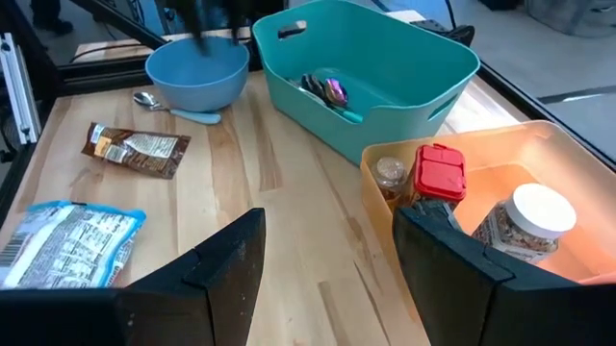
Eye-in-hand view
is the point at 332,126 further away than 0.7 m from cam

no

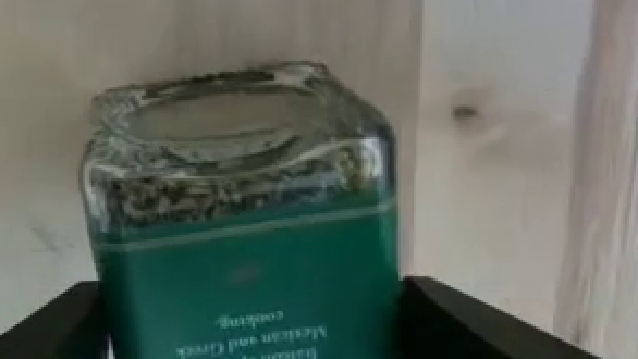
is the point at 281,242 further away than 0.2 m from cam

no

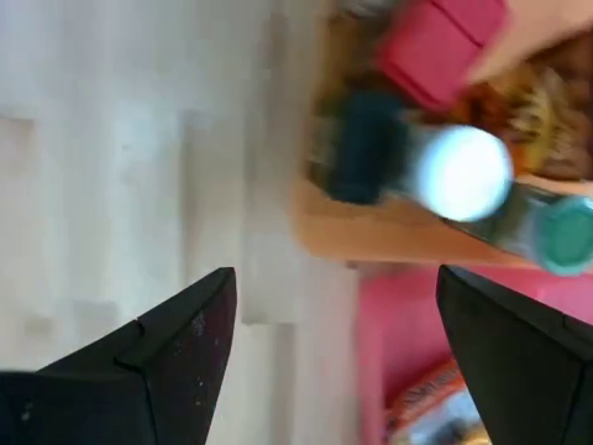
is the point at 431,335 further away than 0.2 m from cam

yes

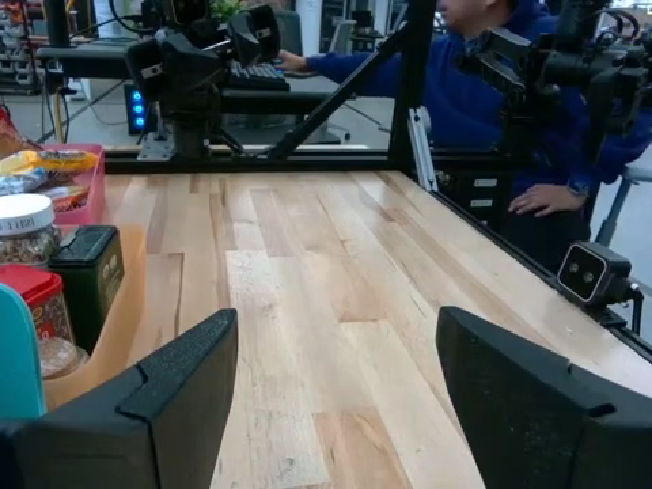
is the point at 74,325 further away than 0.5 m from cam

no

